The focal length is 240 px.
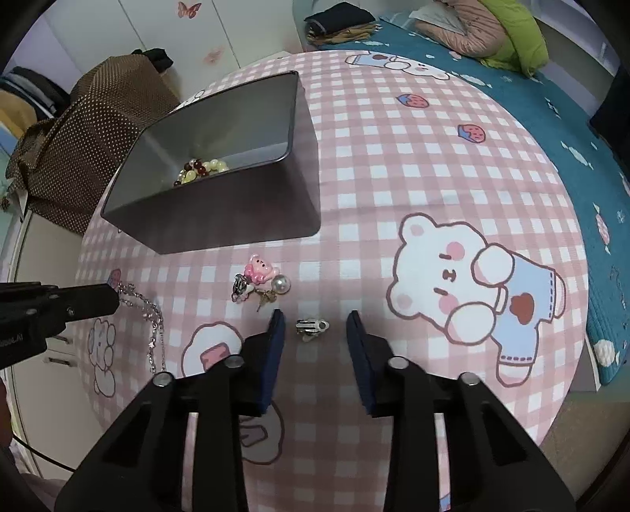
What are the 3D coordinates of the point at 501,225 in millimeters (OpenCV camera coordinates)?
(127, -21, 128)

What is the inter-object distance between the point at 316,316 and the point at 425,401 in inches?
3.33

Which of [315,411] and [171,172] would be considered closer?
[315,411]

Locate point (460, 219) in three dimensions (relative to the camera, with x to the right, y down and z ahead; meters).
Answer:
(0.095, -0.024, 0.137)

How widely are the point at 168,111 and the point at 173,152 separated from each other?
761 millimetres

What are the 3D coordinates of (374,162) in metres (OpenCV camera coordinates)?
(0.044, -0.069, 0.166)

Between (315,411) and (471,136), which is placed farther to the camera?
(471,136)

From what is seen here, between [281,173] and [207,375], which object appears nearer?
[207,375]

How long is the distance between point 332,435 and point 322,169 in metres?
0.175

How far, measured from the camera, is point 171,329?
0.149 meters

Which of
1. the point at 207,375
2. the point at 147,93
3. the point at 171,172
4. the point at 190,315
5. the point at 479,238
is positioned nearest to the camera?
the point at 207,375

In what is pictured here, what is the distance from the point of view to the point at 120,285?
0.577 feet

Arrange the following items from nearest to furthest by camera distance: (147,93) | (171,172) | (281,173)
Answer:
(281,173)
(171,172)
(147,93)

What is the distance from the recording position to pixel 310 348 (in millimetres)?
128

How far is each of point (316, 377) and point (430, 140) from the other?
0.627ft

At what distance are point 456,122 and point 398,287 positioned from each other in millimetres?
167

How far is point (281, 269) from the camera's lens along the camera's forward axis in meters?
0.149

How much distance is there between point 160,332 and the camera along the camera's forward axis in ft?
0.490

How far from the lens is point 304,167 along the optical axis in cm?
11.8

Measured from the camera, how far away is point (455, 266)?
5.01 inches

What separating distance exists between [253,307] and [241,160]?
0.128 m

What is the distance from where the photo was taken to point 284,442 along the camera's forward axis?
10.9 cm

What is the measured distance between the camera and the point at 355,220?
0.498 feet
